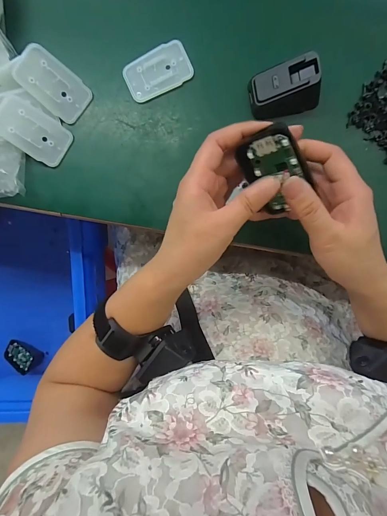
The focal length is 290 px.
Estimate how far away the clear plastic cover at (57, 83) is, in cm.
29.8
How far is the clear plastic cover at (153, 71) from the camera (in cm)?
30.6
